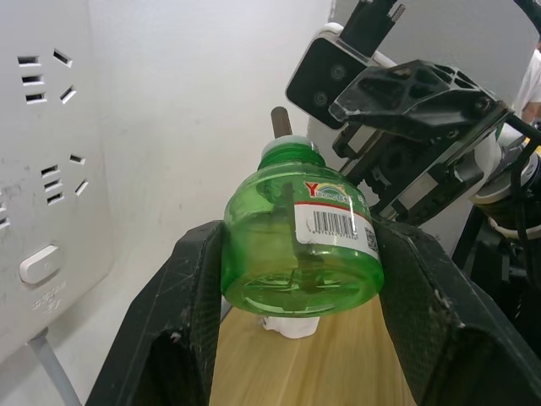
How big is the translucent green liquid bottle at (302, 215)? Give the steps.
Real size ≈ 5.6 cm
Endpoints: (302, 137), (302, 316)
Apparent size = 316 - 137 = 179 px
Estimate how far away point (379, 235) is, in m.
0.090
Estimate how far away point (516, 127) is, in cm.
16.4
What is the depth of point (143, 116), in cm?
23.1
